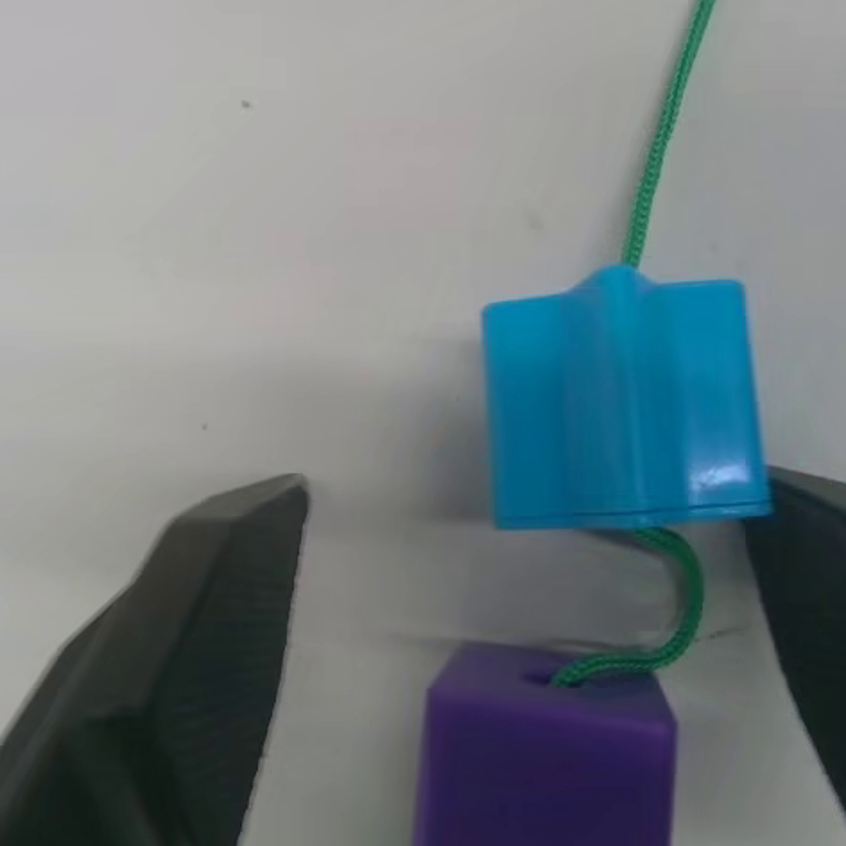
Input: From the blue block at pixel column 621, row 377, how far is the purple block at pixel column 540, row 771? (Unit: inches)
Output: 1.7 in
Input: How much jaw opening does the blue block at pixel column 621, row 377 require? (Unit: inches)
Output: 1.2 in
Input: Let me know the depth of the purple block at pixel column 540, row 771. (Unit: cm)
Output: 7.7 cm
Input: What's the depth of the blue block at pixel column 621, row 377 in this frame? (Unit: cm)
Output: 7.3 cm
